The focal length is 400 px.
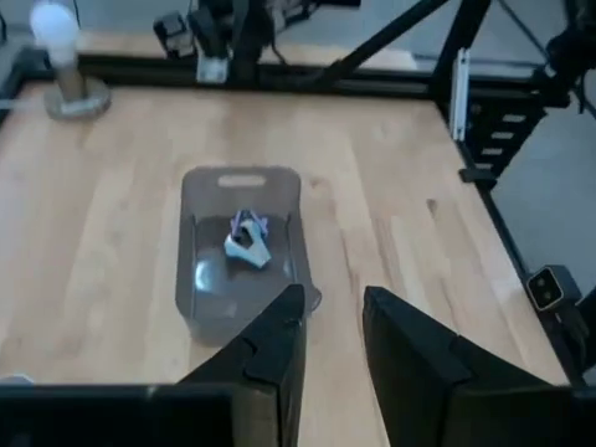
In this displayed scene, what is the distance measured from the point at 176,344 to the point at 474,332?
0.340 m

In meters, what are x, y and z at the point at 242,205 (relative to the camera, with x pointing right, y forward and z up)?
(-0.071, 0.517, 0.023)

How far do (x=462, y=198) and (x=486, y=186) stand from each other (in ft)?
0.181

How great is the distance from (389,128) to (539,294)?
0.355 m

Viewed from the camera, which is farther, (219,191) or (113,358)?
(219,191)

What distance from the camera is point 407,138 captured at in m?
0.690

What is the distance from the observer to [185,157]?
59.9 cm

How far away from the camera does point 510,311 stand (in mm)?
495

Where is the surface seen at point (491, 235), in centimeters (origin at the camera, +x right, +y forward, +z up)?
(27.4, 57.0, -1.7)

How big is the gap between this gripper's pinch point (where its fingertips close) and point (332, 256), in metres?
0.409

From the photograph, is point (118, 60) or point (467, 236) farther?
point (118, 60)

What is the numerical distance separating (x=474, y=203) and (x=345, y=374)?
0.343m

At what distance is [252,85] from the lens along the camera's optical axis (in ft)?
2.348

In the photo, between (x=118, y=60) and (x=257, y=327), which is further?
(x=118, y=60)

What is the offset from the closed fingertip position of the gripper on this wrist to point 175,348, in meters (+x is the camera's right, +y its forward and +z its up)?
(-0.138, 0.310, -0.111)

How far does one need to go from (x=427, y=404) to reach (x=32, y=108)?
738 millimetres

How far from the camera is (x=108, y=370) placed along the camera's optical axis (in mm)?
397

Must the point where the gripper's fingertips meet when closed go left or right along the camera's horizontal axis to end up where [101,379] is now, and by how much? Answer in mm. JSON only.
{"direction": "left", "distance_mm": 204}

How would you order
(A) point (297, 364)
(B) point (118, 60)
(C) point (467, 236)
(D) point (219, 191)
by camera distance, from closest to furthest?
(A) point (297, 364), (D) point (219, 191), (C) point (467, 236), (B) point (118, 60)

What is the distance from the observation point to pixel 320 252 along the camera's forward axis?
1.698 feet

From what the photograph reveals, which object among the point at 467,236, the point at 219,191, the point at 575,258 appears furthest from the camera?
the point at 575,258

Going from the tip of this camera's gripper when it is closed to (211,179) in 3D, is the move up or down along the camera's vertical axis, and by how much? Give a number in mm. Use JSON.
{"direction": "up", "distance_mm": 73}

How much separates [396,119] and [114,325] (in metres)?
0.559

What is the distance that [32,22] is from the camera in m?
0.533

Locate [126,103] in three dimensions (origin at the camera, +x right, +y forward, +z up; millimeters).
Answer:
(-283, 659, 197)

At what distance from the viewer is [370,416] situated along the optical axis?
39.8 cm

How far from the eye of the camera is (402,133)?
696 mm
